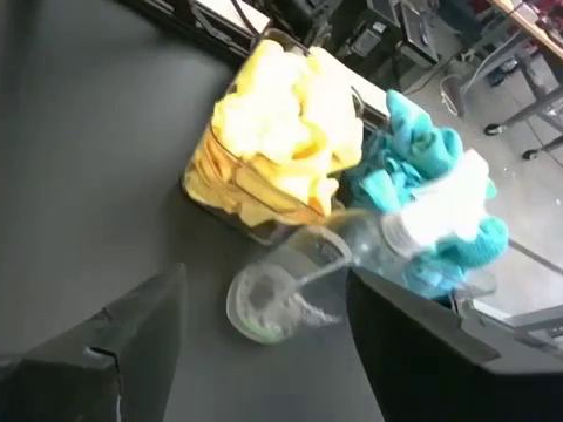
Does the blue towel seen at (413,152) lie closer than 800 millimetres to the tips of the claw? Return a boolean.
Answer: true
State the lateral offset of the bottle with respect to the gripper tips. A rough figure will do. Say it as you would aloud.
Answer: right thirty-three millimetres
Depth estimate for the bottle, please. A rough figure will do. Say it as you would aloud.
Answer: three hundred thirty-three millimetres
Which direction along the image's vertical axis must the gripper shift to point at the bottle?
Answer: down
